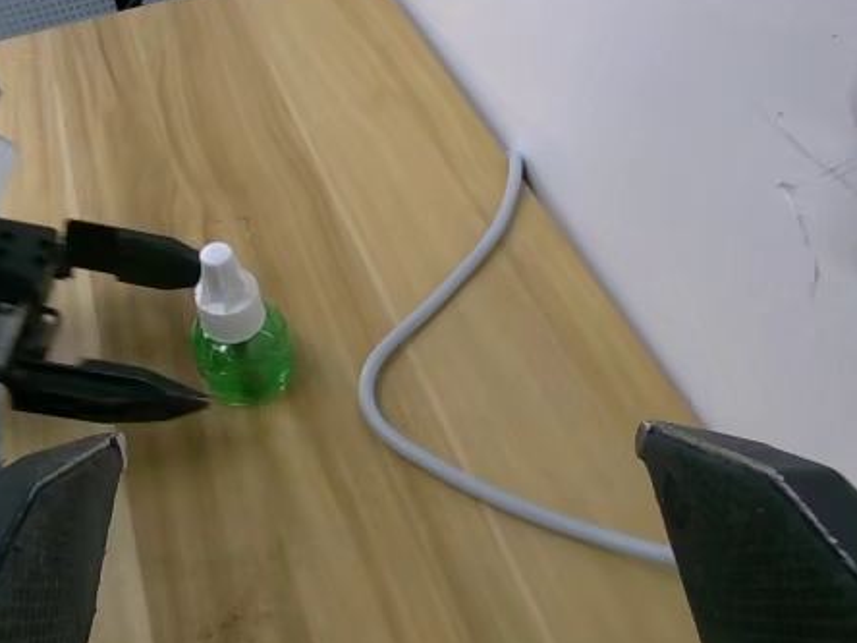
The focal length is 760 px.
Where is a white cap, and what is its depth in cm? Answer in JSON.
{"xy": [228, 292], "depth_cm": 30.7}
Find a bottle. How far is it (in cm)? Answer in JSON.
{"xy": [240, 336], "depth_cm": 32.1}
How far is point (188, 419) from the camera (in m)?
0.338
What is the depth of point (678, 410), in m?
0.328
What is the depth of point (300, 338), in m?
0.361
